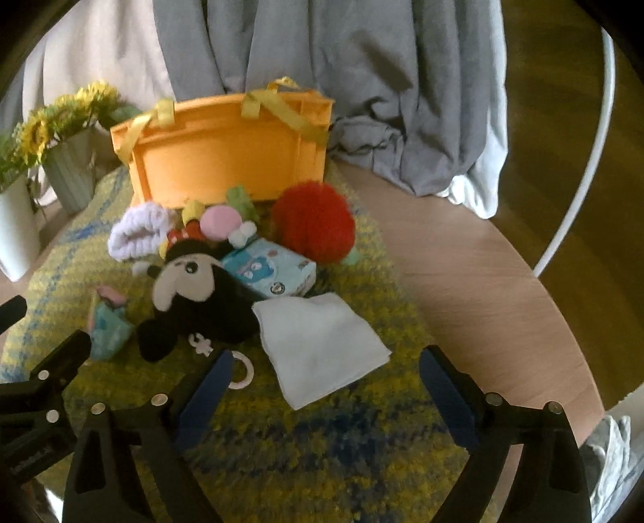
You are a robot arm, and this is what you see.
Exceeds 200 millimeters in width: the red ball? True or false?
False.
Tell me: the orange bin or the yellow ribbon located at (x=162, y=117), which is nearer the camera?
The yellow ribbon.
